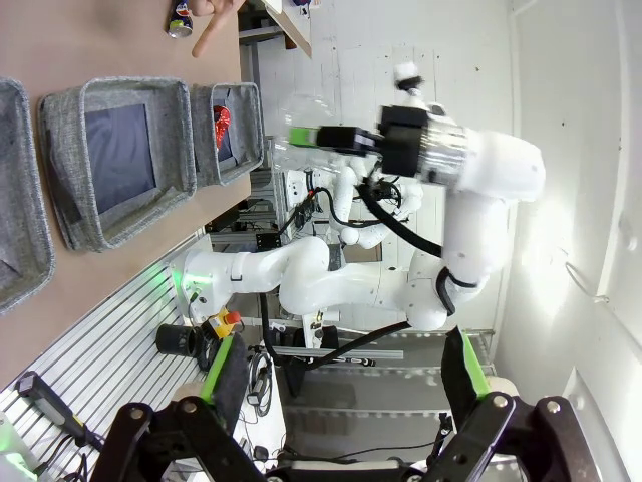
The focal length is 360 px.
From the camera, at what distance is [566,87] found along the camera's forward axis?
84.20 inches

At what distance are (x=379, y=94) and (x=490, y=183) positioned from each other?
331.6 centimetres

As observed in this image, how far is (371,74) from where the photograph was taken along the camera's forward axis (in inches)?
130.89

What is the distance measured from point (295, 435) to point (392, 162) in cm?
346.9

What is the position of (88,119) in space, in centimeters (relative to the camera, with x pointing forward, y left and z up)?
(43.4, 34.6, 18.8)

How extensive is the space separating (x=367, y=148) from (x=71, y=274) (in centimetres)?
43.9

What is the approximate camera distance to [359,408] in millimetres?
3485

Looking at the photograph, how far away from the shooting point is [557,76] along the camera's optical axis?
88.38 inches

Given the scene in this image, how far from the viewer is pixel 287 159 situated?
0.475 metres

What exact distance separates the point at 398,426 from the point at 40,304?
3.502m

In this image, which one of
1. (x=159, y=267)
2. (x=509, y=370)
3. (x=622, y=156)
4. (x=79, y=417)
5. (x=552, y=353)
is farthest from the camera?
(x=509, y=370)

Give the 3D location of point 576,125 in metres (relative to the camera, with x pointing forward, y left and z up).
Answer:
(2.086, -1.832, 0.890)

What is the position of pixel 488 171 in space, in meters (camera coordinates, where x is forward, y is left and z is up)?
(0.406, -0.199, 0.093)

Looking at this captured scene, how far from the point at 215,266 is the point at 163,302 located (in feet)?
0.571

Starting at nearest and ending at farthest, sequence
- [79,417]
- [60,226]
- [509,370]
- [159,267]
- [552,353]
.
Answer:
[60,226]
[79,417]
[159,267]
[552,353]
[509,370]

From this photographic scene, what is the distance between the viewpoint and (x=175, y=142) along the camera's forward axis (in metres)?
0.619

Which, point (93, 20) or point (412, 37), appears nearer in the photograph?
point (93, 20)

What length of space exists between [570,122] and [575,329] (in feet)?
5.063

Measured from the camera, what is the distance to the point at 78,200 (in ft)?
1.218

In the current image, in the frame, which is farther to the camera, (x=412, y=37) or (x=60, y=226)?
(x=412, y=37)

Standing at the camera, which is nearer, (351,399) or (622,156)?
(622,156)

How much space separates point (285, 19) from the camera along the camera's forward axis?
2.033 meters

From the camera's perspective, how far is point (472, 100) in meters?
3.223
